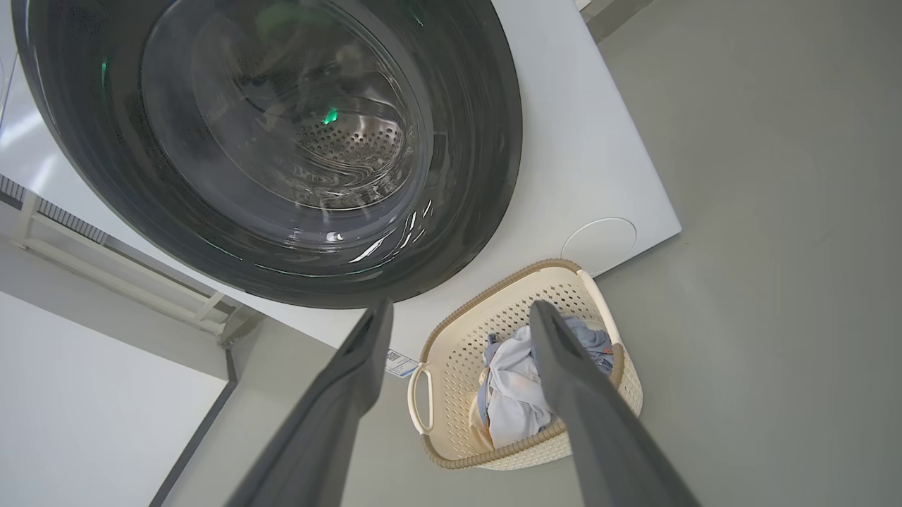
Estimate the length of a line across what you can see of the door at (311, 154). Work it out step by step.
Real size ≈ 45.7 cm
Endpoints: (64, 154), (520, 154)
Size in the image = 520 − 64 = 456 px
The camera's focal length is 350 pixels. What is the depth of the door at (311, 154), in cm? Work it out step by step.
Depth = focal length × real size ÷ size in the image = 350 × 45.7 ÷ 456 = 35.1 cm
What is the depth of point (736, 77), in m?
0.584
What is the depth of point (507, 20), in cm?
30.6
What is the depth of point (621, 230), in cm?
47.2
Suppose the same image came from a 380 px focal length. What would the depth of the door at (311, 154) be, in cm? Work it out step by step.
Depth = focal length × real size ÷ size in the image = 380 × 45.7 ÷ 456 = 38.1 cm
